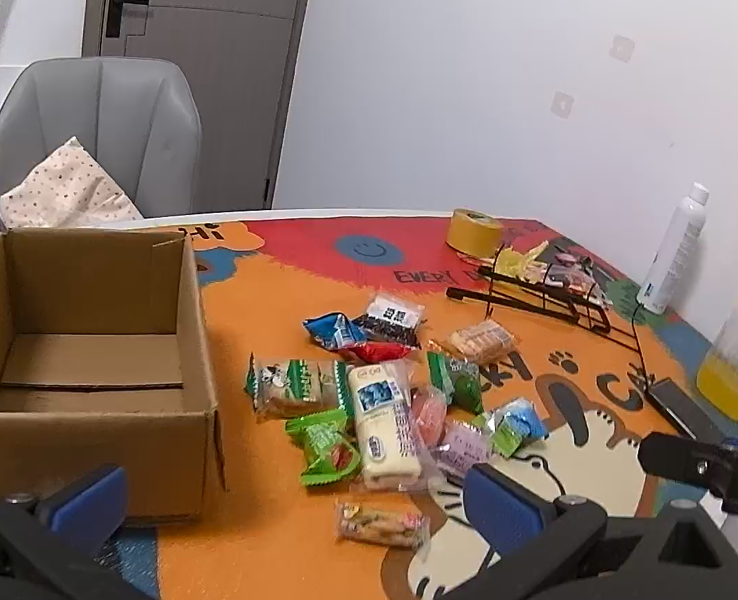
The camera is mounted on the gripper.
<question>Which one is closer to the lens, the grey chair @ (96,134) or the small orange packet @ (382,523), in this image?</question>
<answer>The small orange packet</answer>
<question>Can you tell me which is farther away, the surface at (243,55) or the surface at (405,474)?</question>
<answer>The surface at (243,55)</answer>
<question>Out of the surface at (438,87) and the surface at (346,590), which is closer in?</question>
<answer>The surface at (346,590)</answer>
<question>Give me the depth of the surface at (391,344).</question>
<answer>0.468 metres</answer>
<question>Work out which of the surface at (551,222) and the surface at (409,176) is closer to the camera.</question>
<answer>The surface at (551,222)</answer>
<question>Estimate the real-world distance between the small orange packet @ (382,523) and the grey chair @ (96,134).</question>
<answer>1.075 metres</answer>
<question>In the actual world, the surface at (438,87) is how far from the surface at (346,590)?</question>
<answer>1.368 metres</answer>
